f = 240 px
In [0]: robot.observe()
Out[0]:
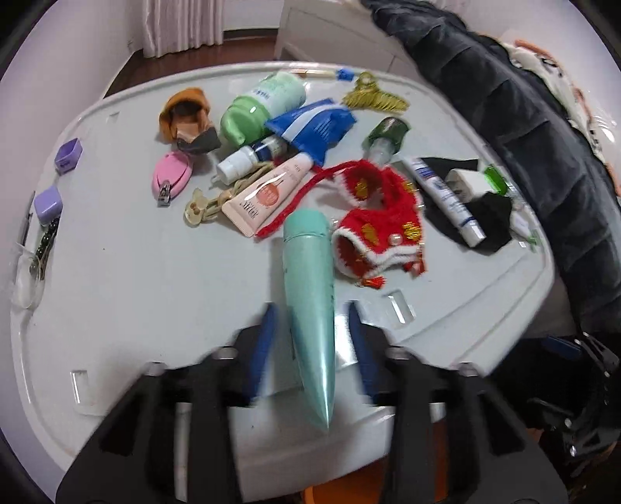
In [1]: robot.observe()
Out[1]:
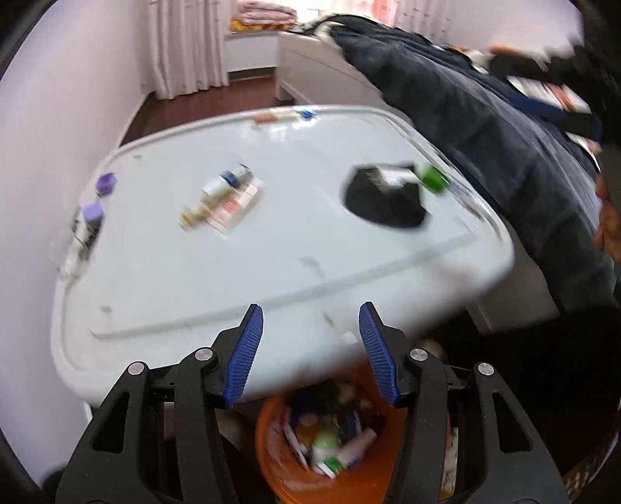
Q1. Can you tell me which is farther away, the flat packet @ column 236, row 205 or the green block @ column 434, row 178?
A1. the green block

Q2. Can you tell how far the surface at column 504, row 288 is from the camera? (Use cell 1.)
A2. It's 0.374 meters away.

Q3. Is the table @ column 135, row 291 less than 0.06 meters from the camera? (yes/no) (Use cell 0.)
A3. no

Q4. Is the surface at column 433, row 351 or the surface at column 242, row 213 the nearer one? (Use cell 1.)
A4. The surface at column 242, row 213 is in front.

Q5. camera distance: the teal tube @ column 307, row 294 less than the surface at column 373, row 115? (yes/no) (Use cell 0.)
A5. yes

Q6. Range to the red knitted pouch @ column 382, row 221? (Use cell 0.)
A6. 0.151 meters.

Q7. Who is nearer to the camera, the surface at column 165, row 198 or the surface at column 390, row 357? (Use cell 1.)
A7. the surface at column 390, row 357

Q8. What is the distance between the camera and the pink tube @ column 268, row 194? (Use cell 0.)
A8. Around 0.160 meters.

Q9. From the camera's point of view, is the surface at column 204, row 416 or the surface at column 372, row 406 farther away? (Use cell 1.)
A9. The surface at column 372, row 406 lies farther out.

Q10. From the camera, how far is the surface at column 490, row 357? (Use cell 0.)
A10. It's about 0.145 meters away.

